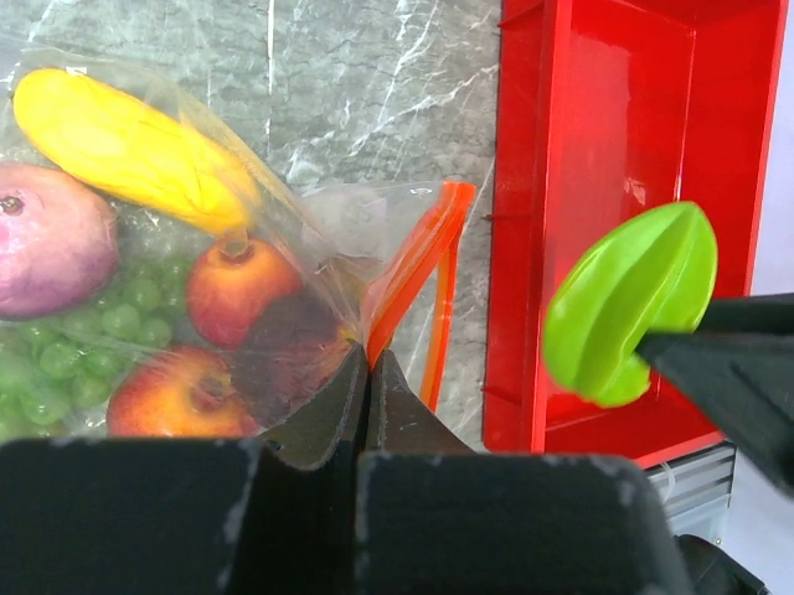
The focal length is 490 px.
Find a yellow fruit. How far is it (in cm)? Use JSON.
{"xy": [119, 145], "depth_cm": 22.7}
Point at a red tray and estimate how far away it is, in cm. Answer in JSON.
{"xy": [635, 104], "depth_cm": 46.5}
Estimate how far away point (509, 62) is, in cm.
36.4
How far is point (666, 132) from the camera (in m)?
0.49
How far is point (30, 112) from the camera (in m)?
0.22
